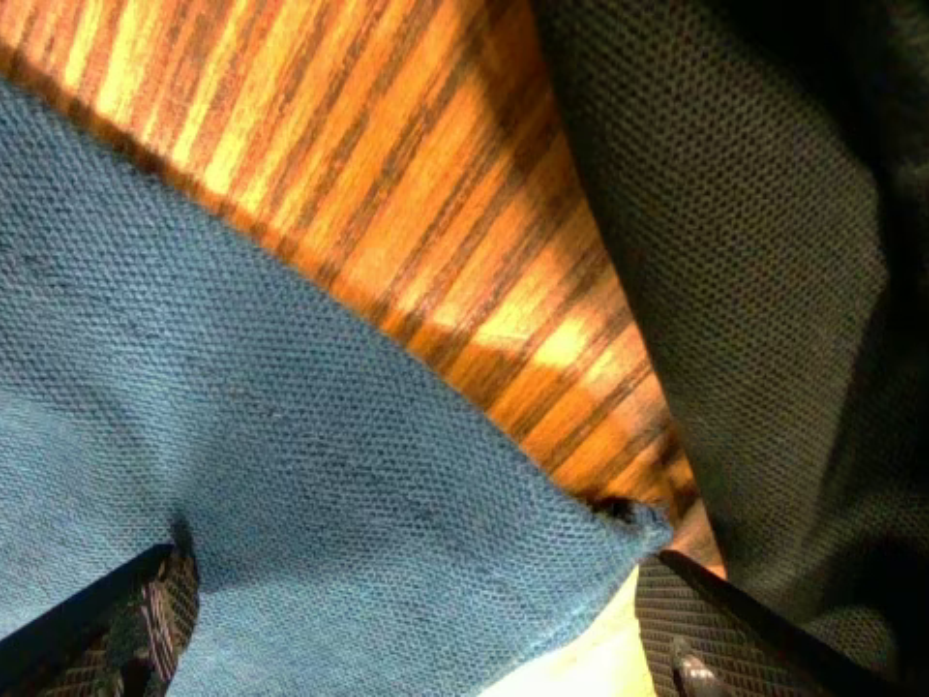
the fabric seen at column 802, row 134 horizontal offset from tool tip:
37 mm to the right.
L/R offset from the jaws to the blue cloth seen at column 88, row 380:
43 mm to the left.
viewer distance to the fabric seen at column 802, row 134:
60 mm.
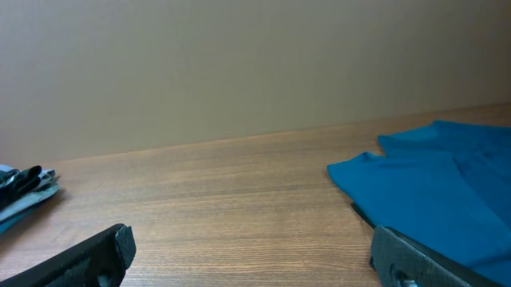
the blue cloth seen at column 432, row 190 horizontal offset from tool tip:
244 mm to the right.
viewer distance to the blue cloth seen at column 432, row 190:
352 mm.
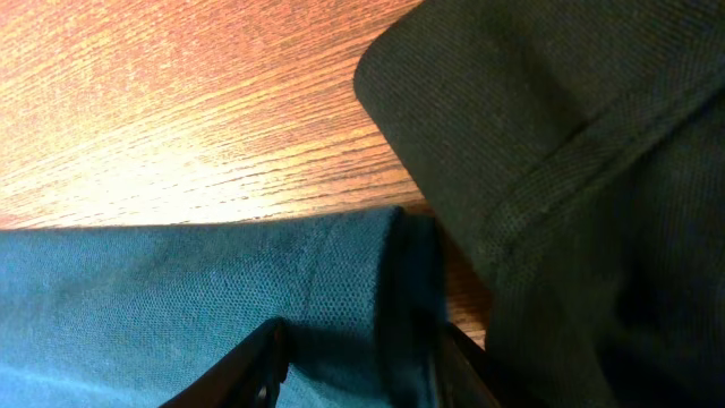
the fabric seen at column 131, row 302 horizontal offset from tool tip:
77 mm to the left.
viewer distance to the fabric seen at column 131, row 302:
124 mm.
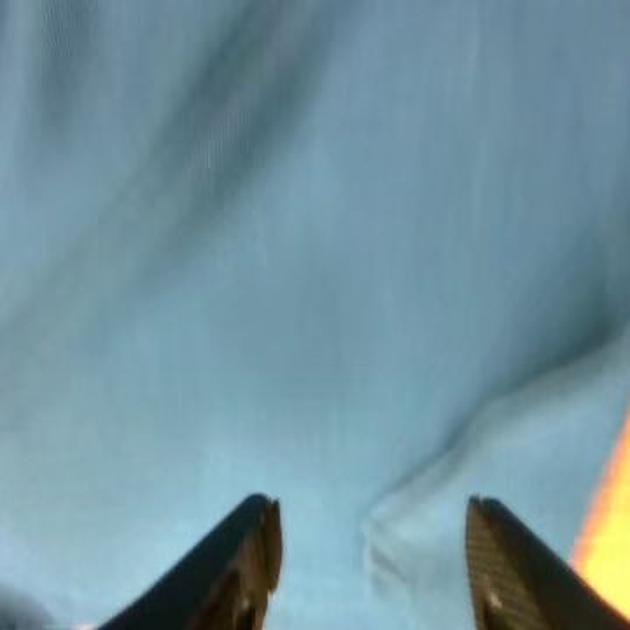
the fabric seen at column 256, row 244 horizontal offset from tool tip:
42 mm to the left.
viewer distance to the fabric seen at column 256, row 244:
200 mm.
